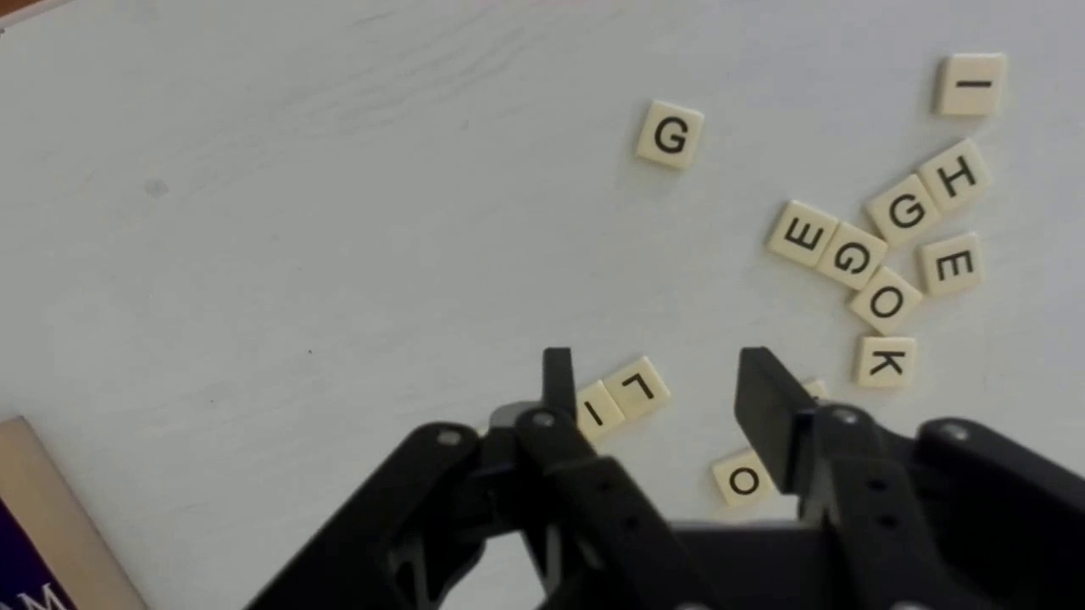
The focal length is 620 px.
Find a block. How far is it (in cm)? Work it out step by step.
Position in the image: (668, 141)
Edge pixels: (662, 163), (678, 106)
Size in the image = √((678 − 662)² + (163 − 106)²) = 59 px
Actual size ≈ 1.9 cm
Depth = focal length × actual size / size in the image = 620 × 1.9 / 59 = 20.0 cm
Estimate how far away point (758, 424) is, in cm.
15.4
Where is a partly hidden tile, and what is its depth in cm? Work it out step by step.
Position in the image: (638, 390)
Edge pixels: (616, 403), (659, 375)
Size in the image = √((659 − 616)² + (403 − 375)²) = 51 px
Actual size ≈ 1.9 cm
Depth = focal length × actual size / size in the image = 620 × 1.9 / 51 = 23.1 cm
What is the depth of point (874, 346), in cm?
22.0
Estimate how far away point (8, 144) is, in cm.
22.1
